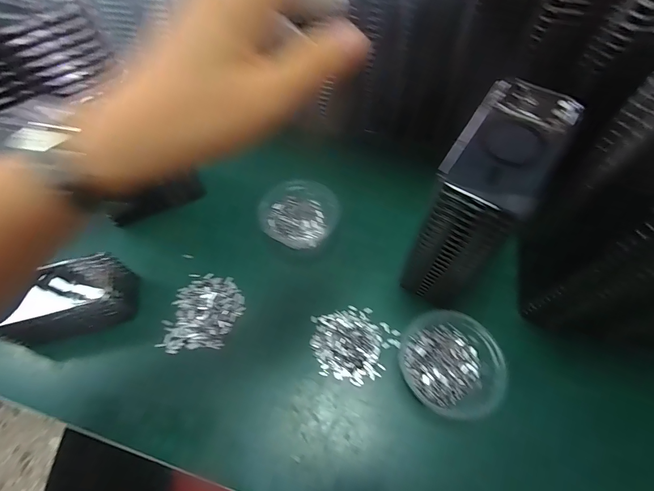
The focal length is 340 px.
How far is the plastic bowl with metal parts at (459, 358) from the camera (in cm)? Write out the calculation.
Edge pixels: (452, 310), (452, 419)
Physical size ≈ 12.5 cm
Size in the image = 419 − 310 = 109 px
Depth = focal length × physical size ÷ size in the image = 340 × 12.5 ÷ 109 = 39.0 cm
